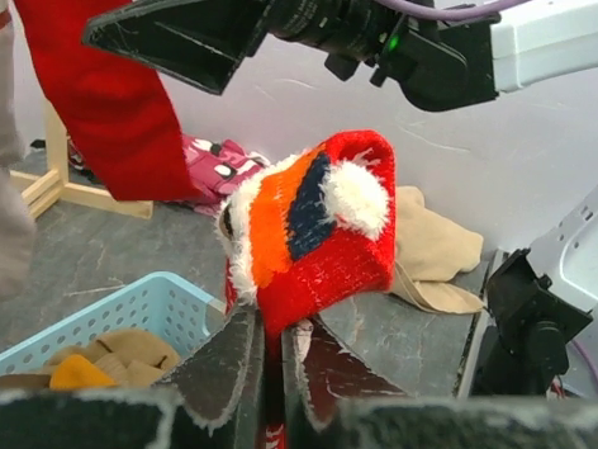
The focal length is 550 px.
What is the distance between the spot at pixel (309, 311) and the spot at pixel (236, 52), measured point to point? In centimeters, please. 23.5 cm
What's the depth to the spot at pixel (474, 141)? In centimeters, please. 79.3 cm
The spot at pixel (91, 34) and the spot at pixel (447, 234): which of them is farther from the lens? the spot at pixel (447, 234)
